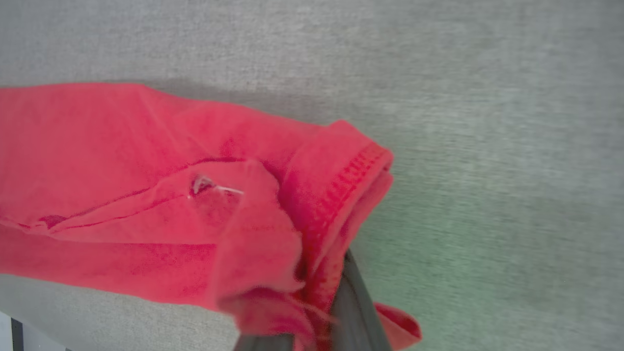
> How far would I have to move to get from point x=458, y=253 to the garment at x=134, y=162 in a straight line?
6.7 in.
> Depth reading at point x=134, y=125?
5.3 in.
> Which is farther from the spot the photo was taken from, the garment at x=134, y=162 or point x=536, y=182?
The garment at x=134, y=162.
